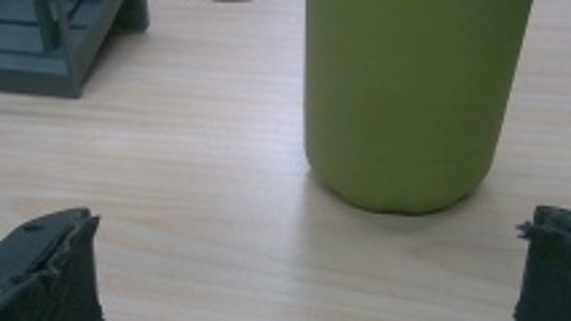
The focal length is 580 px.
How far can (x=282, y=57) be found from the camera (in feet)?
1.076

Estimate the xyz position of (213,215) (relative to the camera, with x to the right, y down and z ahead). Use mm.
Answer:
(-26, 20, 208)

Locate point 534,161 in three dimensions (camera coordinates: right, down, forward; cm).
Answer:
(10.0, 0.1, 24.0)

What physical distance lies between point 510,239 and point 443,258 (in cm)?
2.6

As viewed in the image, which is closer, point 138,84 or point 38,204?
point 38,204

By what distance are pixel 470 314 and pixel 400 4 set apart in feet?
0.300

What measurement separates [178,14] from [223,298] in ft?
0.850

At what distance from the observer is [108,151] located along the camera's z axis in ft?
0.802

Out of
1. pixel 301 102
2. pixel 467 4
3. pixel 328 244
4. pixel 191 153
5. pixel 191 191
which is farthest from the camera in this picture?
pixel 301 102

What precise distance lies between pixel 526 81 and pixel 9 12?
27.2 cm

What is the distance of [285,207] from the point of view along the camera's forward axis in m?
0.212

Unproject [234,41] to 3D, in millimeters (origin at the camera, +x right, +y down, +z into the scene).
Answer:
(-30, -70, 348)

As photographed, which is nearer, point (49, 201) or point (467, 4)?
point (467, 4)

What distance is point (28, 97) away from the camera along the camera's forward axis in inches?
11.23

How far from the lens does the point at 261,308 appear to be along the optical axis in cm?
17.0

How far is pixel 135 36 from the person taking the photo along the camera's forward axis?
1.161ft

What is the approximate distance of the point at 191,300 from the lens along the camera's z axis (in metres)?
0.173

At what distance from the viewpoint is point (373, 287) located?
0.587 ft

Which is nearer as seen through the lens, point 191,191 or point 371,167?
point 371,167

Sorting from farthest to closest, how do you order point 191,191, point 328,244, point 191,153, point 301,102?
1. point 301,102
2. point 191,153
3. point 191,191
4. point 328,244

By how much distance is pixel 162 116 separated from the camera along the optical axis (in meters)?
0.270

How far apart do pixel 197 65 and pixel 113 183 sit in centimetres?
11.3

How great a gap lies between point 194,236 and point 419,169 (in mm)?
79
